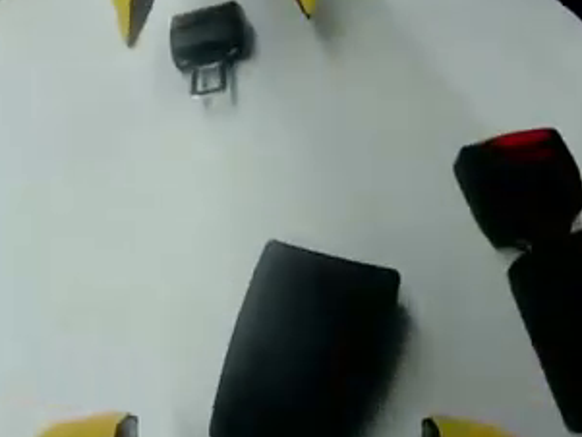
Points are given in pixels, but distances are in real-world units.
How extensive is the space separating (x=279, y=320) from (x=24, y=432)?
136mm

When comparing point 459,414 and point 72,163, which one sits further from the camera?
point 72,163

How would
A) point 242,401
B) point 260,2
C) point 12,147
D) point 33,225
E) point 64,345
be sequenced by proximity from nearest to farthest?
point 242,401 → point 64,345 → point 33,225 → point 12,147 → point 260,2

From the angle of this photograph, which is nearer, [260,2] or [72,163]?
[72,163]

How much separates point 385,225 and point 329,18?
16.5cm

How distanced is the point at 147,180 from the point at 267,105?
7.7cm

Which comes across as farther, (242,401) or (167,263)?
(167,263)

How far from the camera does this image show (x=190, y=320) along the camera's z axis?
0.537 feet

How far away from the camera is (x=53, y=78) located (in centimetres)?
27.8

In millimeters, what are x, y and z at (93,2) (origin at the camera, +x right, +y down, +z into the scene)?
(-198, -222, 343)

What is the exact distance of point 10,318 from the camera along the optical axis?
17.3 centimetres

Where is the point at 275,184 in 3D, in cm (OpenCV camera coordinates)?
(-0.7, -1.6, 19.3)

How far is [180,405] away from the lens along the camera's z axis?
0.478 ft

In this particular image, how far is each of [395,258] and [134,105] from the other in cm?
18.1

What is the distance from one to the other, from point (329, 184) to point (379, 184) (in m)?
0.023

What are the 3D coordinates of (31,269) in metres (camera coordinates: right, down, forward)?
(-0.137, 0.027, 0.186)

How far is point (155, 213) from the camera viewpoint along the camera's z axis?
0.194 meters

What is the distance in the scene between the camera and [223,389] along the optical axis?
0.423 feet

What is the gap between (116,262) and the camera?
0.182m

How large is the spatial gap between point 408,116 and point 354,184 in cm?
5.3

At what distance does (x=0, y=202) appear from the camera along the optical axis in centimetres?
21.6

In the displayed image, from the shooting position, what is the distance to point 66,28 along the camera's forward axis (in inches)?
12.74

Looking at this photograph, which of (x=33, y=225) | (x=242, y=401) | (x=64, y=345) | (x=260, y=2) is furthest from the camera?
(x=260, y=2)
